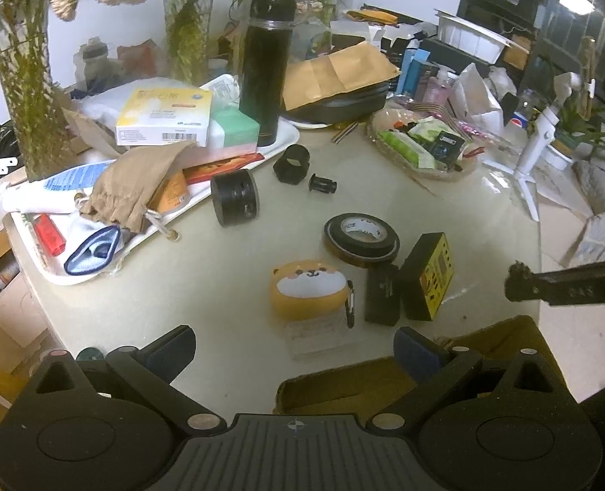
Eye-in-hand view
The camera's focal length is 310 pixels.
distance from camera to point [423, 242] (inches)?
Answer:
Roughly 12.4in.
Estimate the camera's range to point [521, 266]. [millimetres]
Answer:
Roughly 255mm.
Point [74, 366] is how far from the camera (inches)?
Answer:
Roughly 2.7in.
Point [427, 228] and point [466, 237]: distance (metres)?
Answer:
Roughly 0.068m.
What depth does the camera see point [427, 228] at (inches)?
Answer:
Roughly 16.0in.
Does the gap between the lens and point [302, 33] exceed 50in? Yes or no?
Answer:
No.
